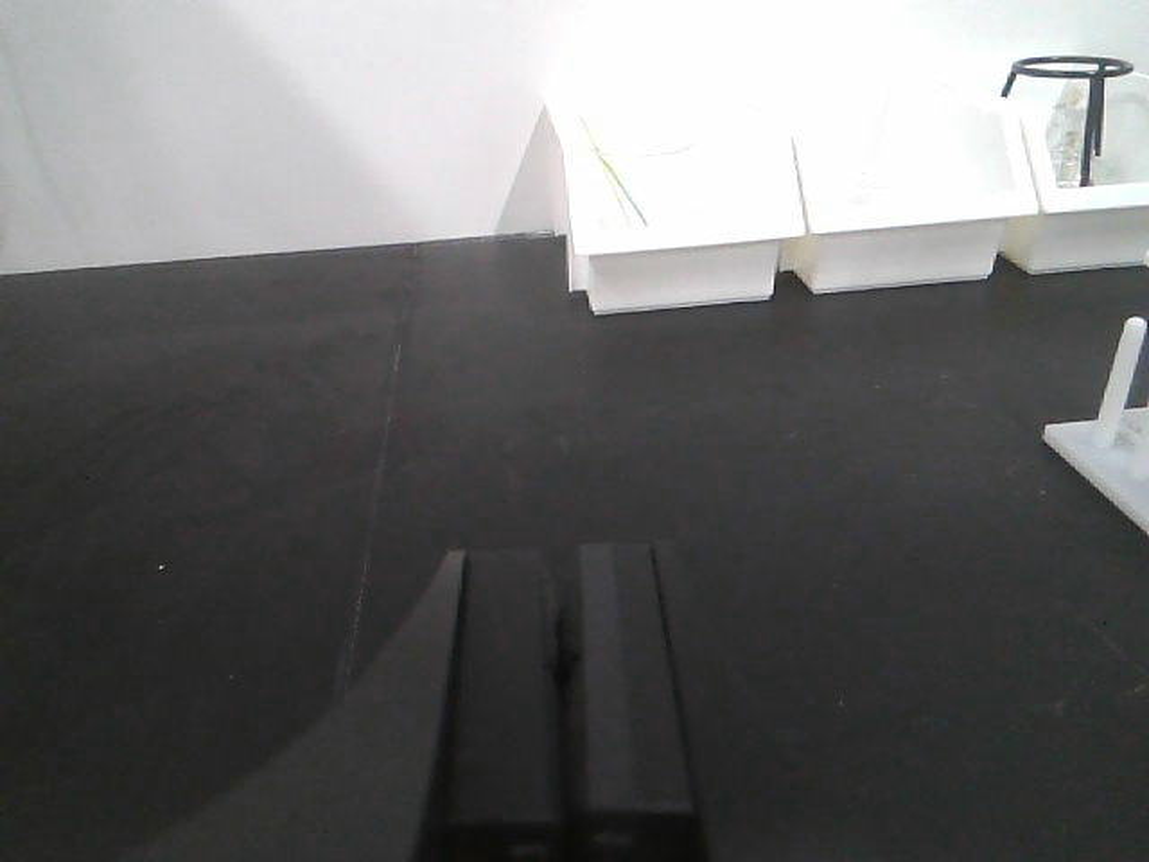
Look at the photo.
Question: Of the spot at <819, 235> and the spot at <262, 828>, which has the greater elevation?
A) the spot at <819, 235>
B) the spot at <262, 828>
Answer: B)

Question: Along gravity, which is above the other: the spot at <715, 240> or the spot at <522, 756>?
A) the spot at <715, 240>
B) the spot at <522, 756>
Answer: B)

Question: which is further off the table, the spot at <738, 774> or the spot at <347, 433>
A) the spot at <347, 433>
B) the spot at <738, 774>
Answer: B)

